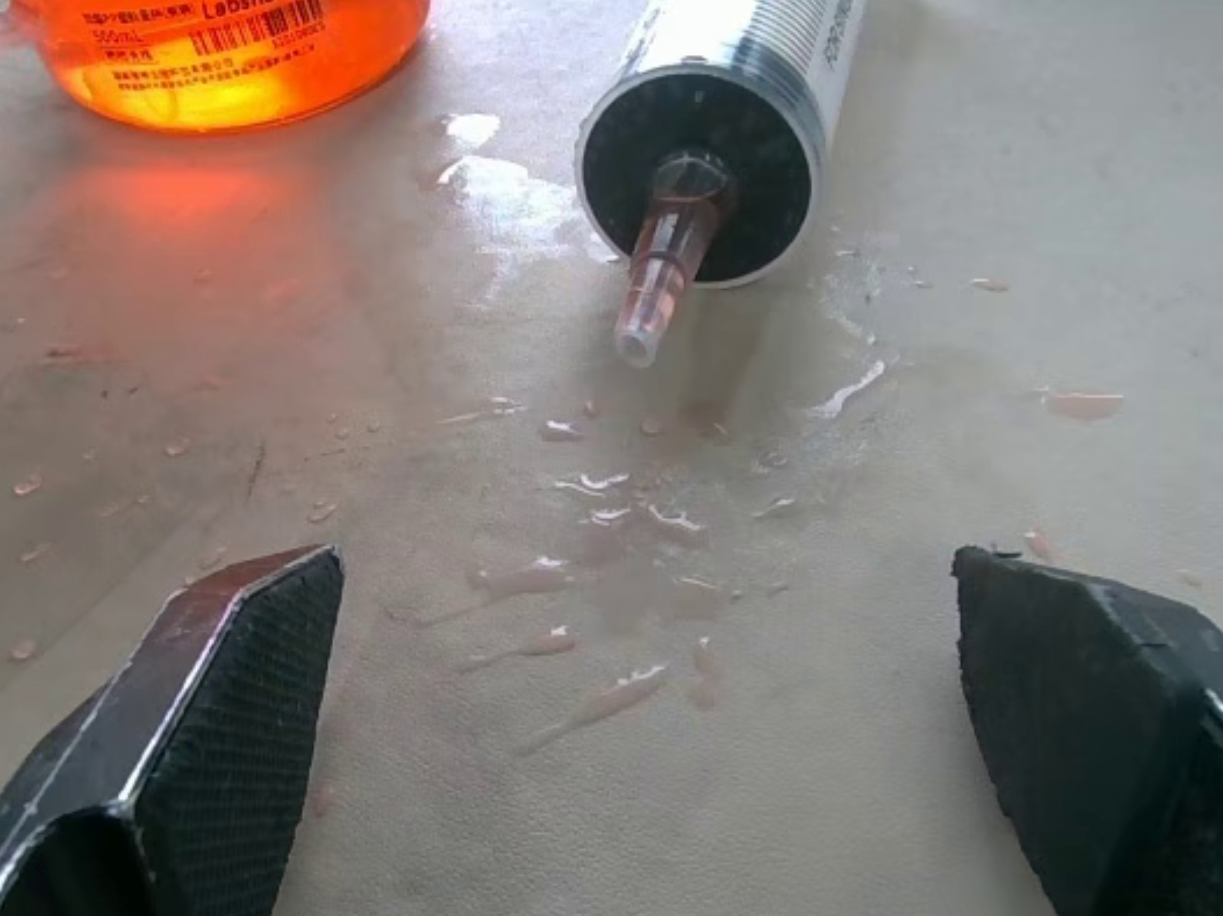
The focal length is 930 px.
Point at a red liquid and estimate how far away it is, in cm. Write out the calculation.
Pixel: (219, 40)
Edge pixels: (40, 56), (405, 56)
Apparent size = 405 − 40 = 365 px
Real size ≈ 6.8 cm
Distance from the camera = focal length × real size / apparent size = 930 × 6.8 / 365 = 17.3 cm
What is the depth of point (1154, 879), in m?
0.069
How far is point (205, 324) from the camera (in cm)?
14.6
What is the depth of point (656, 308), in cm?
11.7
